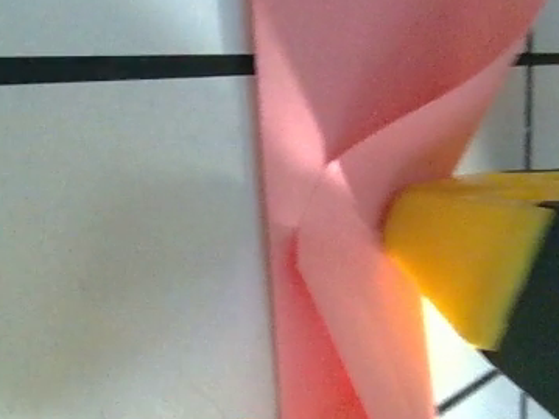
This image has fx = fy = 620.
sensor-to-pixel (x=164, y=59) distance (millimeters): 110
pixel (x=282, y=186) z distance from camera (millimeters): 129
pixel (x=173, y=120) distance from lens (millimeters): 112
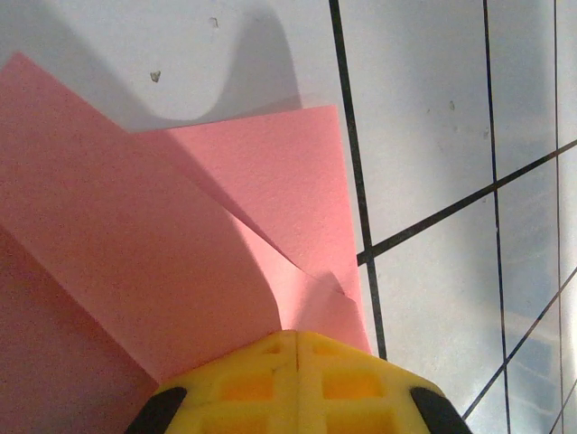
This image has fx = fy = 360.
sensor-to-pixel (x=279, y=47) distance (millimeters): 88
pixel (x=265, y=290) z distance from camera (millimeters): 84
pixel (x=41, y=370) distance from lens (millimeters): 61
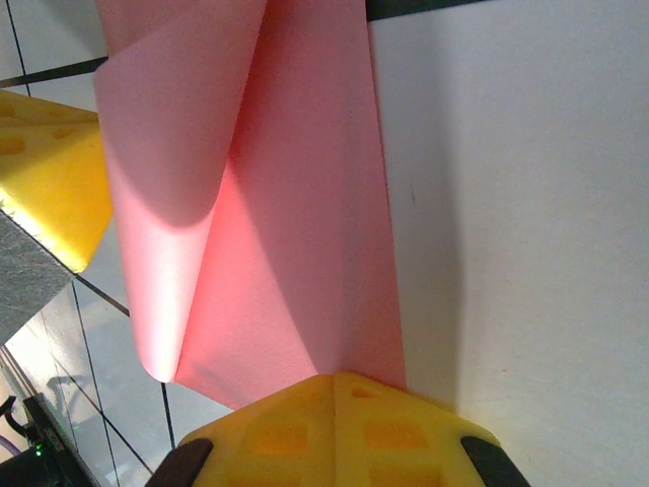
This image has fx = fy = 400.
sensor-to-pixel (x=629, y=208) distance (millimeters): 49
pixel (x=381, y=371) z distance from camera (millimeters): 83
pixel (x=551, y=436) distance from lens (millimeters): 63
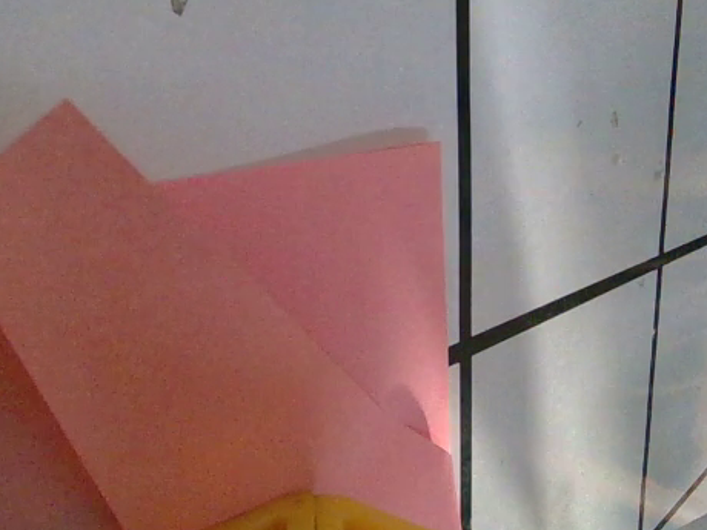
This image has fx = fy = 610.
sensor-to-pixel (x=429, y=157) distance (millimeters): 105
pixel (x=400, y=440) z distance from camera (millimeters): 107
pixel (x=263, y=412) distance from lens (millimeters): 84
